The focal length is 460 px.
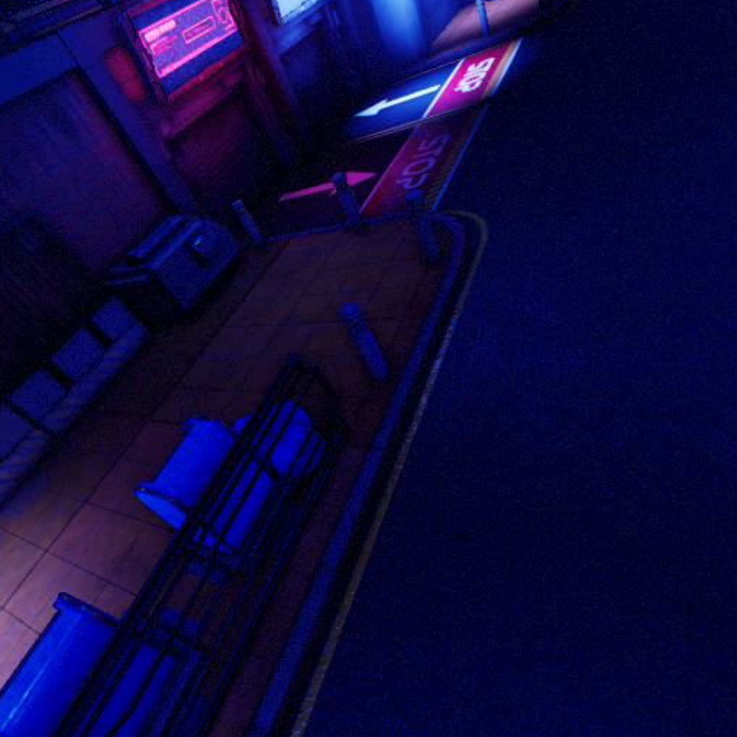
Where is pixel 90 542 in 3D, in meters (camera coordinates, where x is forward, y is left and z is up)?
(5.36, 3.38, -2.11)

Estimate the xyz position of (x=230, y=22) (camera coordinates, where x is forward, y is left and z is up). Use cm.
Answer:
(1080, 328, 817)

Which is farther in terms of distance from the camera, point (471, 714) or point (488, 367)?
point (488, 367)

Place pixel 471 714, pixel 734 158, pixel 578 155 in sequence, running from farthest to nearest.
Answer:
pixel 578 155 → pixel 734 158 → pixel 471 714

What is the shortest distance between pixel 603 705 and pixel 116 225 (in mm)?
10015

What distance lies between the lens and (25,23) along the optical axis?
7635 mm

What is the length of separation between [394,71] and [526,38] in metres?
4.68

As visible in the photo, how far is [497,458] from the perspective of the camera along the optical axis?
447 centimetres

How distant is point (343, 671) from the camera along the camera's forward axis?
11.8 ft

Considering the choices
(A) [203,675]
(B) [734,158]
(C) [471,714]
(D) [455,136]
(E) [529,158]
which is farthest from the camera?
(D) [455,136]

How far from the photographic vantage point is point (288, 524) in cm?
452

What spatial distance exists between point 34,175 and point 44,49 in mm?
2066

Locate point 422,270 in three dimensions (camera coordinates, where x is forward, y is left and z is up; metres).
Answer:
(6.89, -0.76, 1.44)

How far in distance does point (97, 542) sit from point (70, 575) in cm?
43

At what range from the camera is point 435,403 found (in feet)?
17.2

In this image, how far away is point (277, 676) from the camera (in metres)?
3.55

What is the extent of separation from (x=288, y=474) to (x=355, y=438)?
0.98m

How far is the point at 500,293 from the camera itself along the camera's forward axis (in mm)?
6173

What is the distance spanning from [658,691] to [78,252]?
32.1 feet

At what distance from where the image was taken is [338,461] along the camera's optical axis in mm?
4882

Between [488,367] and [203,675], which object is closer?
[203,675]

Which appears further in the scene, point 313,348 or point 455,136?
point 455,136

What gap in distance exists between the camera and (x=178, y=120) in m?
10.6
